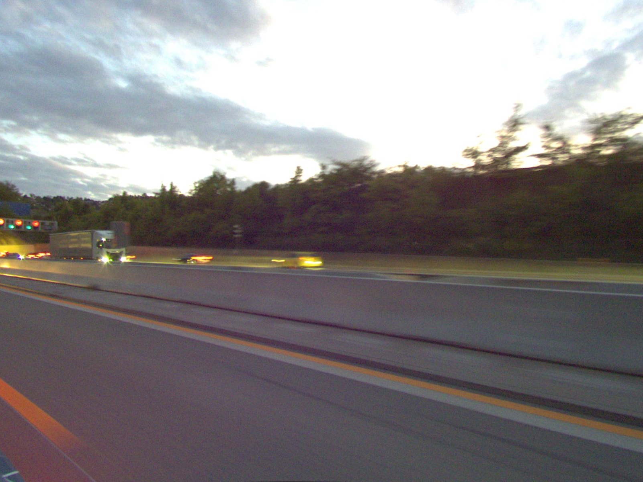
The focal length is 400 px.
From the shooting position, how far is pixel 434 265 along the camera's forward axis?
3339cm

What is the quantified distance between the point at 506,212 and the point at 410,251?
853 cm

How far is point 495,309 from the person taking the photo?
5362 millimetres

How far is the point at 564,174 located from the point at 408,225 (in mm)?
14052

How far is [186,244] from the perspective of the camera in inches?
2451

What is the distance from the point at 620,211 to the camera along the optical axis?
29888 millimetres

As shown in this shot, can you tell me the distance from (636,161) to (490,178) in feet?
38.3

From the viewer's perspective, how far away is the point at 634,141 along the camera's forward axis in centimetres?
3458

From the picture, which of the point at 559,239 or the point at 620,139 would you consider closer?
the point at 559,239

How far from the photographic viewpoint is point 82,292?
1184cm

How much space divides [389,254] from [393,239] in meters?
3.45

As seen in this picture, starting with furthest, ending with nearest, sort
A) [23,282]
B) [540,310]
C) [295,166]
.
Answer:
[295,166] > [23,282] > [540,310]

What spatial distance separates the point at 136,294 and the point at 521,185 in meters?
39.7

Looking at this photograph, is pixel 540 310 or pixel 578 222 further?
pixel 578 222

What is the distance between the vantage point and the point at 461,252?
3437 centimetres

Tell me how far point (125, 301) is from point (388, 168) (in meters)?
40.7

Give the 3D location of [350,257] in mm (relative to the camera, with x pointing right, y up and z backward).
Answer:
(2709, -1520, -38910)

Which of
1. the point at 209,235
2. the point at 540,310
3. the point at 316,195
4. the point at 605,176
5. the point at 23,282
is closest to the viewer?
the point at 540,310

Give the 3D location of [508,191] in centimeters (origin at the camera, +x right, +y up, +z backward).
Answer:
(1829, 471, -4062)

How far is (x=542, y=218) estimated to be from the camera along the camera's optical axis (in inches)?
1280

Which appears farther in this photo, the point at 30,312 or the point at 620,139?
the point at 620,139

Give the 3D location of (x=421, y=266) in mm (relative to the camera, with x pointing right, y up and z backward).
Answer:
(8290, -2070, -34048)

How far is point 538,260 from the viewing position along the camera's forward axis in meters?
28.8
